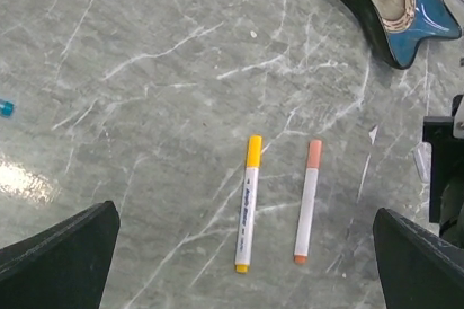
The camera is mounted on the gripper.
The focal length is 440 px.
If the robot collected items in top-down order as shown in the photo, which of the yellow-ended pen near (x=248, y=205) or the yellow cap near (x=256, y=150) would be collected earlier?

The yellow cap

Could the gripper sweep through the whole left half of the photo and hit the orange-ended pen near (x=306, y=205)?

No

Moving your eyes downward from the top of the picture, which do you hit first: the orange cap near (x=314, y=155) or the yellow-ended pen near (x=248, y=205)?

The orange cap

